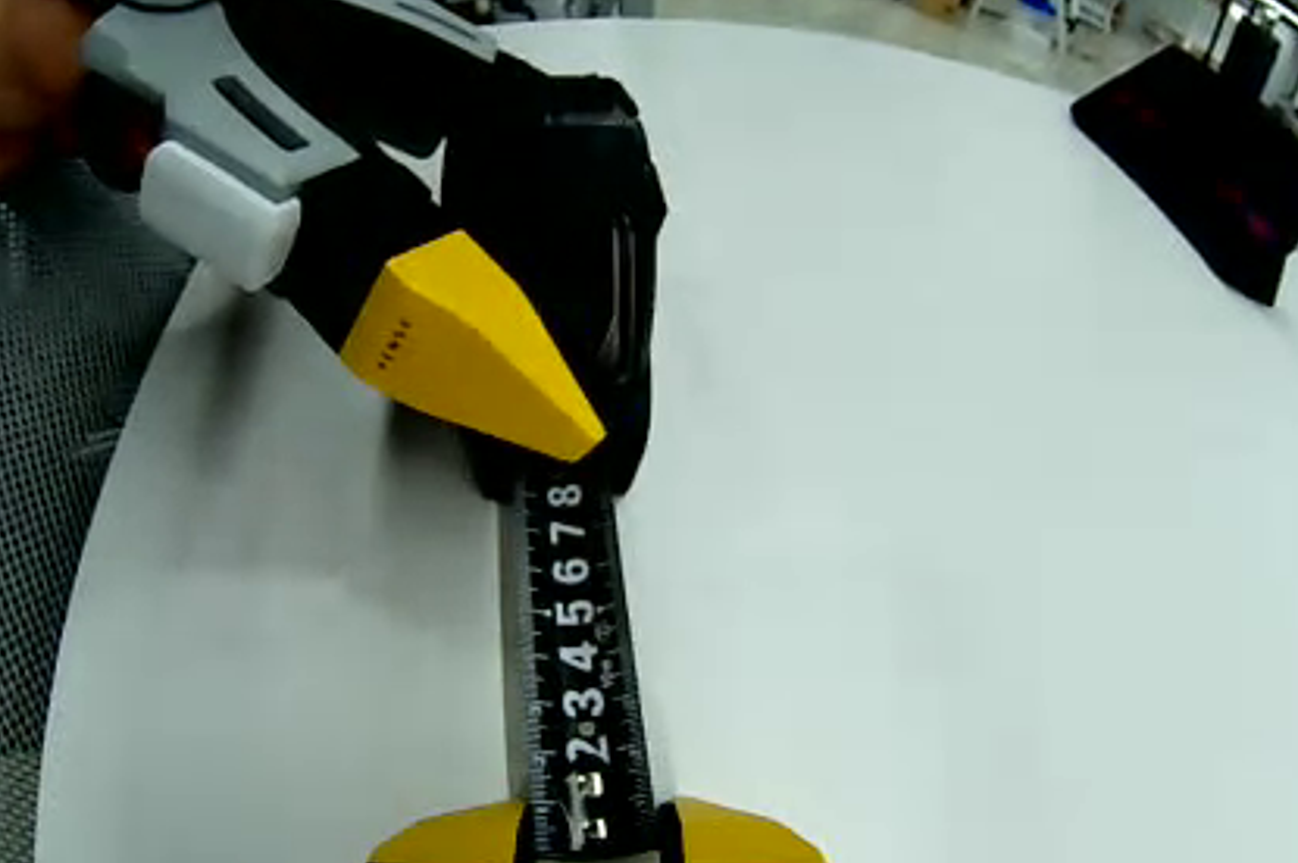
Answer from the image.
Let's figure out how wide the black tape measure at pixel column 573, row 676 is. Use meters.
0.026 meters
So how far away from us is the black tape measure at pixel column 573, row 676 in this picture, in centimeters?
13.4 centimeters
